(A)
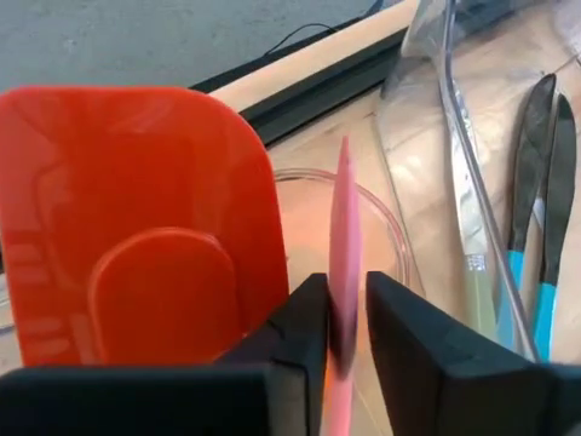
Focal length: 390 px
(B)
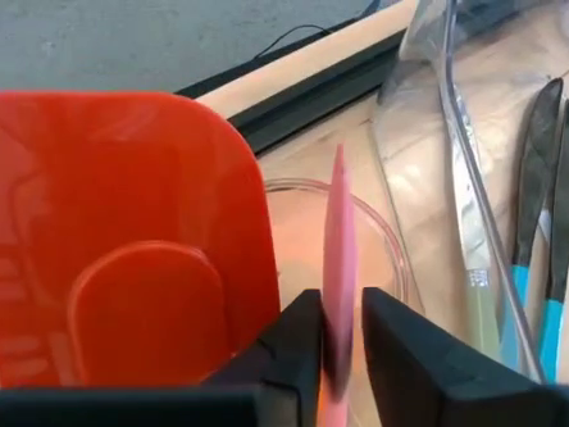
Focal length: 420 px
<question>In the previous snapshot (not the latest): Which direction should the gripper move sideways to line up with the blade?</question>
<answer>right</answer>
